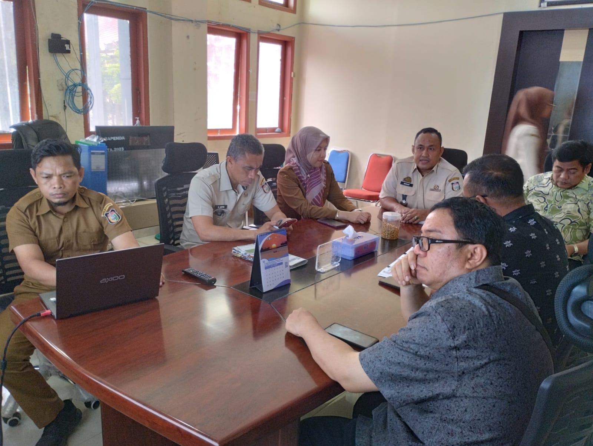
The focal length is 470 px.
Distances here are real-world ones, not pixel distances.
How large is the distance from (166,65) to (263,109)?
1511 millimetres

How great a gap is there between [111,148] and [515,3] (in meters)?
3.66

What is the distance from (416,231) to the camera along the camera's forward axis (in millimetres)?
2766

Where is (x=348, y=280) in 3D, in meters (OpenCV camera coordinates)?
(0.21, 0.24, 1.92)

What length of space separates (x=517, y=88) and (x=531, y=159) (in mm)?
679

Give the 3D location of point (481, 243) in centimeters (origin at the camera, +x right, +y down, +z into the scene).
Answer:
(45, 5, 115)

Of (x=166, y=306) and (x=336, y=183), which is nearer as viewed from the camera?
(x=166, y=306)

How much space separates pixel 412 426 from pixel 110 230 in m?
1.49

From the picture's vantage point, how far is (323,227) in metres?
2.72

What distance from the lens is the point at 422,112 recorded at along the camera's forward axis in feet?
16.3

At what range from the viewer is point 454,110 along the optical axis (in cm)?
475

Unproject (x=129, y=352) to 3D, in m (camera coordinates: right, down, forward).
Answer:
(-0.45, 0.35, 1.27)

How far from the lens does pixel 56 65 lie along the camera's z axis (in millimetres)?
3893

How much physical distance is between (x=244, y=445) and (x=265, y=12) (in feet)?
17.1

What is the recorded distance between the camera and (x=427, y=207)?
127 inches

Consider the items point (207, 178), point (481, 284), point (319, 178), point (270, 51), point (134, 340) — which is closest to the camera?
point (481, 284)

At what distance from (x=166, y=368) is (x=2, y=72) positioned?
3569 mm

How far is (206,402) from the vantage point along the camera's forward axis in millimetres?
1082

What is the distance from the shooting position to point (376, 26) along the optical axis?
5176 millimetres

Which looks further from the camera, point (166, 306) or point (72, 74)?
point (72, 74)

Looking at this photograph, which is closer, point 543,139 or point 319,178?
point 319,178

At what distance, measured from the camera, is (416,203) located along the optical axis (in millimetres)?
3242

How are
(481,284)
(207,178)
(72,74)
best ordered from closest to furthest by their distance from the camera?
(481,284), (207,178), (72,74)
